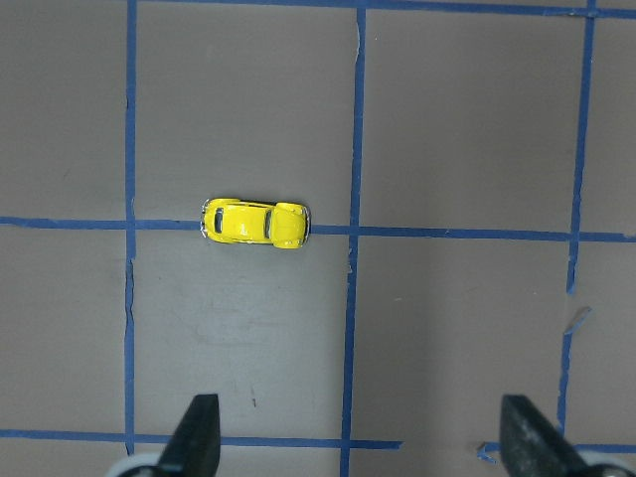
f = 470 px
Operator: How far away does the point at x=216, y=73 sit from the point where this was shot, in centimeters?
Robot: 47.6 centimeters
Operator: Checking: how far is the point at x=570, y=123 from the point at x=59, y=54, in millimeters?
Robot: 533 millimeters
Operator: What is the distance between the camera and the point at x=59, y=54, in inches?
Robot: 18.5 inches
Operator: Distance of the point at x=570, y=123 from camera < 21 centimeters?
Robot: no
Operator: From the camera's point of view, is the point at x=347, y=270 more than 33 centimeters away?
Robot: yes
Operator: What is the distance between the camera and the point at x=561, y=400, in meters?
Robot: 0.526 meters
